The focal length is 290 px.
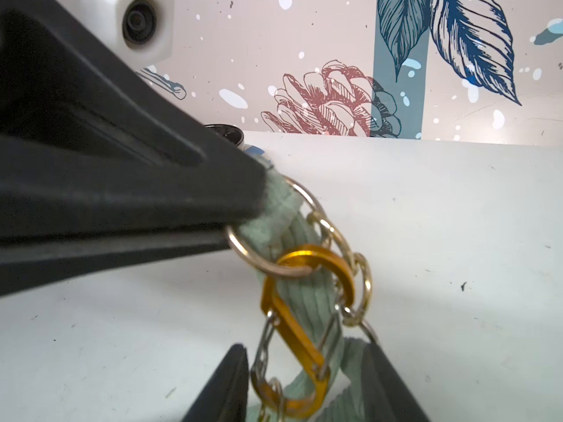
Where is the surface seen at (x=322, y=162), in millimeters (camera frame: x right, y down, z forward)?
(63, -69, 439)

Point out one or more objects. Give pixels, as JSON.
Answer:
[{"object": "orange carabiner", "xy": [300, 331]}]

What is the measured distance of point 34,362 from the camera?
0.809 feet

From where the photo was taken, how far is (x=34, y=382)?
23.4cm

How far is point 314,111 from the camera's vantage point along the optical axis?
1.800ft

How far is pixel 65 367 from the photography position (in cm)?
23.9

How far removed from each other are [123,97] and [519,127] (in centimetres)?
56.3

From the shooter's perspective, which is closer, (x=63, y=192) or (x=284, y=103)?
(x=63, y=192)

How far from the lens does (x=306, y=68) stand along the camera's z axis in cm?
51.9

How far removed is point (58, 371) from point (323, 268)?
0.25 metres

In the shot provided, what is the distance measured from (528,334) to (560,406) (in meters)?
0.04

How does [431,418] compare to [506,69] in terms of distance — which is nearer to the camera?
[431,418]

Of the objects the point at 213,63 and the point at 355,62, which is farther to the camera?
the point at 213,63

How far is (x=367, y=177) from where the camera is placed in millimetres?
391

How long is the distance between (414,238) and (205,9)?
1.717 feet

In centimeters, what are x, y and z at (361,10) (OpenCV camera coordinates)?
(12.8, -30.0, 44.4)

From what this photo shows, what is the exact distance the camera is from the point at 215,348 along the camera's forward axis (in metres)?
0.23

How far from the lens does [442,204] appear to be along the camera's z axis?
0.33m
